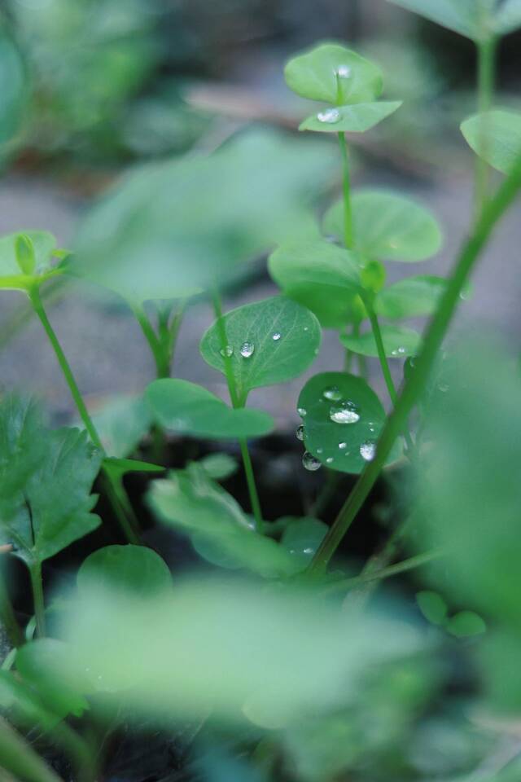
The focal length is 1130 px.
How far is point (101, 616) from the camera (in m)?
0.103
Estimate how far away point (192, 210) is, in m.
0.099
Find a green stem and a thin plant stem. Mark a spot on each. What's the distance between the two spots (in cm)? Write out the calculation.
Green stem: pixel (346, 193), depth ≈ 17.0 cm
Thin plant stem: pixel (235, 405), depth ≈ 15.8 cm
Difference across the image ≈ 3.6 cm
Depth difference = 17.0 - 15.8 = 1.2 cm
Straight-line distance = √(difference across the image² + depth difference²) = √(3.6² + 1.2²) = 3.8 cm
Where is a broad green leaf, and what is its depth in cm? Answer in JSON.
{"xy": [200, 216], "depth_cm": 9.9}
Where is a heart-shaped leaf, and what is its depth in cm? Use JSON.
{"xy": [203, 412], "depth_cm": 13.7}
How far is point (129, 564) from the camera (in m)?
0.151
